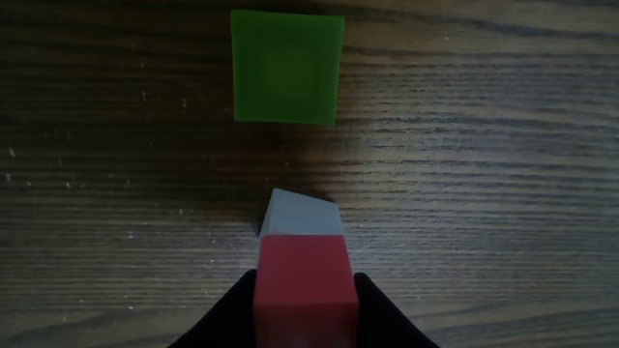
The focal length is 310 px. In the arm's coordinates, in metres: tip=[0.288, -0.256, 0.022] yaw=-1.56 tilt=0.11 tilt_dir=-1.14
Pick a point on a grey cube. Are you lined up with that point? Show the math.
Grey cube: pixel (302, 215)
Where the gripper would land: (303, 290)
Error right in the picture ≈ 0.000 m
Error up in the picture ≈ 0.015 m
Picture right, in the arm's axes = (cos(yaw), sin(yaw)) = (cos(-1.56), sin(-1.56)) = (0.011, -1.000)
Picture up, in the arm's axes = (-sin(yaw), cos(yaw)) = (1.000, 0.011)
Move = error right × picture right + error up × picture up = 0.000 × (0.011, -1.000) + 0.015 × (1.000, 0.011) = (0.015, 0.000) m
New position = tip + move = (0.288, -0.256) + (0.015, 0.000) = (0.303, -0.256) m
Length of the move = √(0.015² + 0.000²) = 0.015 m
Lined up (within 0.02 m)? 0.015 < 0.02, so yes
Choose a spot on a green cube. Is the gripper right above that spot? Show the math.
Green cube: pixel (288, 66)
Where the gripper would land: (303, 290)
Error right in the picture ≈ -0.002 m
Error up in the picture ≈ 0.066 m
Picture right, in the arm's axes = (cos(yaw), sin(yaw)) = (cos(-1.56), sin(-1.56)) = (0.011, -1.000)
Picture up, in the arm's axes = (-sin(yaw), cos(yaw)) = (1.000, 0.011)
Move = error right × picture right + error up × picture up = -0.002 × (0.011, -1.000) + 0.066 × (1.000, 0.011) = (0.066, 0.003) m
New position = tip + move = (0.288, -0.256) + (0.066, 0.003) = (0.354, -0.253) m
Length of the move = √(0.066² + 0.003²) = 0.066 m
Lined up (within 0.02 m)? 0.066 ≥ 0.02, so no
